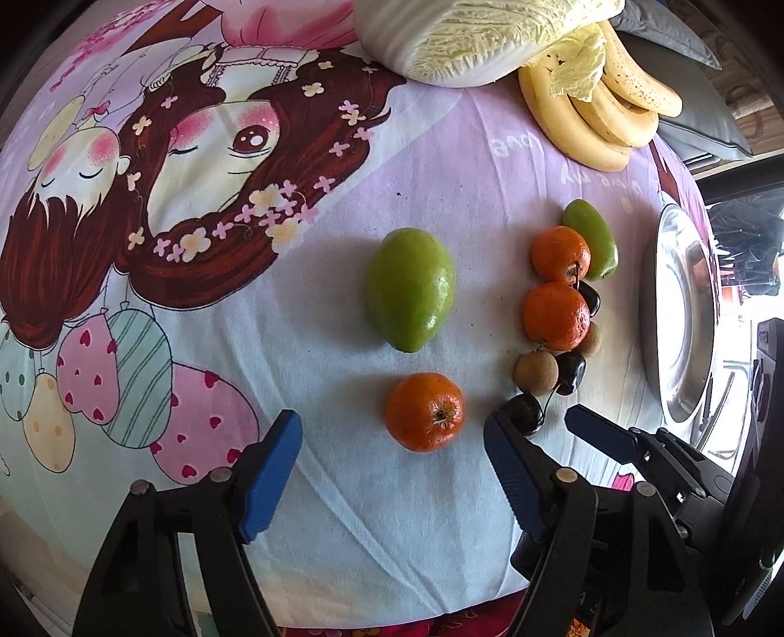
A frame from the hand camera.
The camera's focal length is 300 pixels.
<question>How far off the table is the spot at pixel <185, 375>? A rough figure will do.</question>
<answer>~0 centimeters.</answer>
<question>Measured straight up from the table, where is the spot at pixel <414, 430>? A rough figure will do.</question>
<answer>~2 centimeters.</answer>
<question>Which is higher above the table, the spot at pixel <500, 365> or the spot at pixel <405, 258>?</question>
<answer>The spot at pixel <405, 258>.</answer>
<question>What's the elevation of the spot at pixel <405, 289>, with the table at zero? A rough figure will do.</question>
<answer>~3 centimeters.</answer>
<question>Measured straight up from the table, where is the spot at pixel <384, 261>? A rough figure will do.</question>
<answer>~2 centimeters.</answer>
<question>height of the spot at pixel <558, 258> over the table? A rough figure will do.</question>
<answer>~2 centimeters.</answer>
